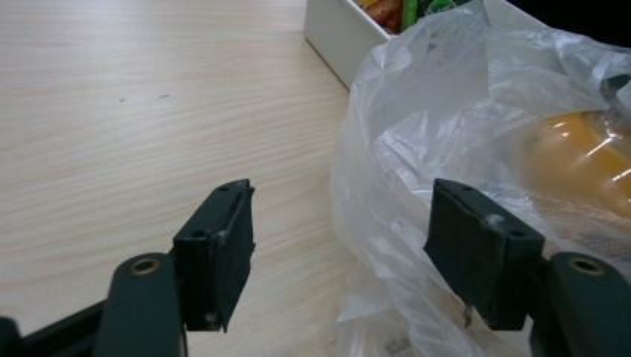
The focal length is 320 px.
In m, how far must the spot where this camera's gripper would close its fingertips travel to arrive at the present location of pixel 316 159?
0.163

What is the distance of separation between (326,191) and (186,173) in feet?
0.346

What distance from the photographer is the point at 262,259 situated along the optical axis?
0.675ft

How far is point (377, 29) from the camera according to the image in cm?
28.1

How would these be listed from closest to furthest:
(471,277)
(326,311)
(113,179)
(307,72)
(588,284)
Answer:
(588,284)
(471,277)
(326,311)
(113,179)
(307,72)

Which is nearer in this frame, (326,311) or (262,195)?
(326,311)

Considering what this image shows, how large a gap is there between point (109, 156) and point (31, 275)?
0.089 m

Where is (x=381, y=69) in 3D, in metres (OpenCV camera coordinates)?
(0.040, -0.066, 0.195)

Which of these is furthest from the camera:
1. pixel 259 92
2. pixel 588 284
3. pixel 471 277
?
pixel 259 92

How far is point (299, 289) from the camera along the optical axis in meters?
0.199

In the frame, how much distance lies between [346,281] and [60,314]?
6.12 inches

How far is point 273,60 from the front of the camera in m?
0.362

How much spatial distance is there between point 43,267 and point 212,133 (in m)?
0.141

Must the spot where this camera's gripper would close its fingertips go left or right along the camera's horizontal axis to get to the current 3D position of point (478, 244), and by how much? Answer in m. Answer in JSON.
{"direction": "right", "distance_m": 0.030}

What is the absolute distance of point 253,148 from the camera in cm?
26.7

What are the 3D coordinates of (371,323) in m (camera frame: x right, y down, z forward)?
(0.033, 0.086, 0.192)

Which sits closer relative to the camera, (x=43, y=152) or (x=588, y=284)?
(x=588, y=284)

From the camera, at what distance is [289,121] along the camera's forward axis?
29.9 centimetres

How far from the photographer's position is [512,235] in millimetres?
70

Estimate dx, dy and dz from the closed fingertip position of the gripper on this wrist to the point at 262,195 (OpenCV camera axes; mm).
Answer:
(-49, 5, 125)

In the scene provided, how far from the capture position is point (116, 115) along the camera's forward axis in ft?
0.835

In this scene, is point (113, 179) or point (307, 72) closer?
point (113, 179)

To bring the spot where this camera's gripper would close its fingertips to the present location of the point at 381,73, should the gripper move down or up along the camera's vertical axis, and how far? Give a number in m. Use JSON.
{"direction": "up", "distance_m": 0.071}

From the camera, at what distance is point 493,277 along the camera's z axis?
74 millimetres

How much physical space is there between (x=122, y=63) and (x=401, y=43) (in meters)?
0.251

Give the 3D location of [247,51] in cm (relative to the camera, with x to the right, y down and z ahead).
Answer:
(-7.6, -14.3, 36.1)

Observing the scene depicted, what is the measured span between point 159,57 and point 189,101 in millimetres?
74
